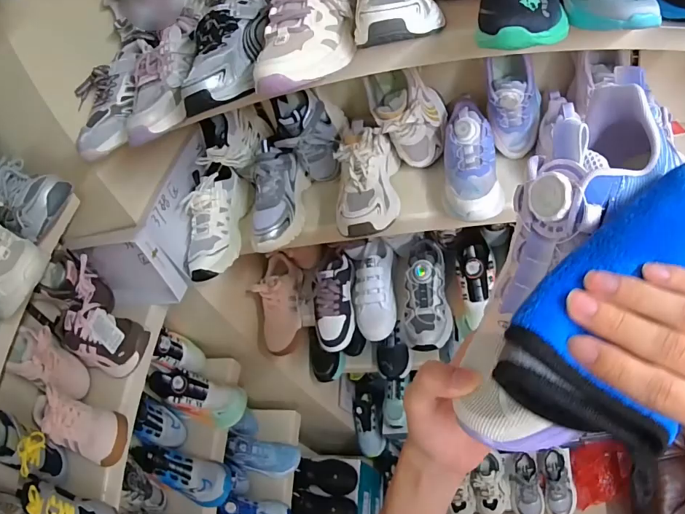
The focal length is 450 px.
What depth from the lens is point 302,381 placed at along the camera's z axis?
1223 millimetres

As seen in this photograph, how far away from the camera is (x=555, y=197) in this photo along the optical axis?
21.6 cm

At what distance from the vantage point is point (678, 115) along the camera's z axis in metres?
0.664

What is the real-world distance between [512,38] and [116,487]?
84.1 centimetres

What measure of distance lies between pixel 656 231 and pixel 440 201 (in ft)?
1.841

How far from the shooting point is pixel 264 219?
77.0cm

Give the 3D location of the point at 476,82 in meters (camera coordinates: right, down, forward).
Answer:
(0.230, -0.328, 0.760)

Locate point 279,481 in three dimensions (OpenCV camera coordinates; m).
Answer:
(-0.204, 0.598, 1.115)

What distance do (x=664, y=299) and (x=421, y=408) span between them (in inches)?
6.62

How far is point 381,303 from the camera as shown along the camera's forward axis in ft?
3.003

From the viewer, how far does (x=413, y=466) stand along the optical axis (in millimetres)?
328

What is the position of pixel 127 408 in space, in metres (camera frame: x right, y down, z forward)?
(-0.390, 0.243, 0.686)

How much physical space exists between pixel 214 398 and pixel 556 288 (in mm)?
842

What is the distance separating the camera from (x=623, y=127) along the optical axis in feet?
0.789

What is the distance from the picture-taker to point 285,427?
1221 millimetres

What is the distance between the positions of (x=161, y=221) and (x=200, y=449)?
48.8 centimetres

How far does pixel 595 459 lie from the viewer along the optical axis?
1.187m
